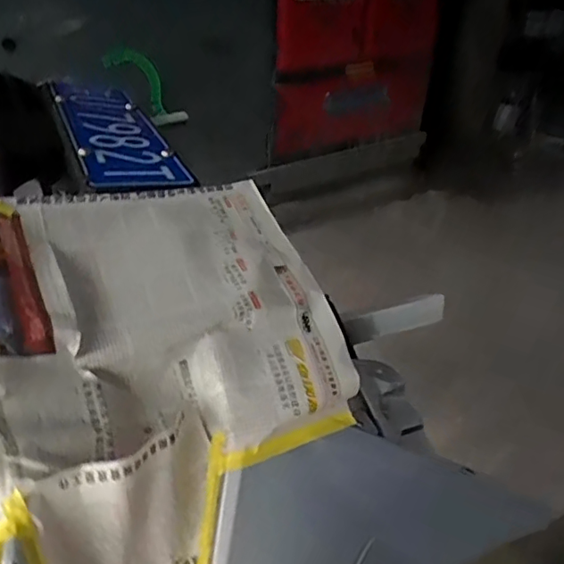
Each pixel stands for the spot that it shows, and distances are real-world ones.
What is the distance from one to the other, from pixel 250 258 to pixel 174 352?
15.3cm

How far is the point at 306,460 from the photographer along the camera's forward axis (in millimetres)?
537

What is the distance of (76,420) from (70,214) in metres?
0.270

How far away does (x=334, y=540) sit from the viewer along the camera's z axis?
0.533 m

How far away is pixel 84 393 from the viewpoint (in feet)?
1.559

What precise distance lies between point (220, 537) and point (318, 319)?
0.766 ft

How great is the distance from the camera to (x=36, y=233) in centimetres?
60.0

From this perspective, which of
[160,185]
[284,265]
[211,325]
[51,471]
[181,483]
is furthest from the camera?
[160,185]

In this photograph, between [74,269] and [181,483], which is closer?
[181,483]

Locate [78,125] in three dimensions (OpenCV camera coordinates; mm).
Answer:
(-301, -232, 814)

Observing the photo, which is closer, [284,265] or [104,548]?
[104,548]

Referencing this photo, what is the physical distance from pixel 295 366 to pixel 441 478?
19.7 cm

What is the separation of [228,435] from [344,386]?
127 mm

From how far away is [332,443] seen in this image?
1.791 ft

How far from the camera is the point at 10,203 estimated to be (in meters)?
0.608

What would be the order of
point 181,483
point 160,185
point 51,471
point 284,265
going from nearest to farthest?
point 51,471 → point 181,483 → point 284,265 → point 160,185

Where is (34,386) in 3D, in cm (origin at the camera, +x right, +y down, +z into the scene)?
(-20.6, 8.7, 45.8)

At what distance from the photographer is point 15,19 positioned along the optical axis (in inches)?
73.43

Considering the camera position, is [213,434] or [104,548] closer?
[104,548]

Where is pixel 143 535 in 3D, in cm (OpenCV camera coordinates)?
(-11.6, 21.2, 46.0)

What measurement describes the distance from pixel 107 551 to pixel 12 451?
112mm

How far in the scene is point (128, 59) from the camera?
2056mm

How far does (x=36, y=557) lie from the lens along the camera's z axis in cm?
39.6
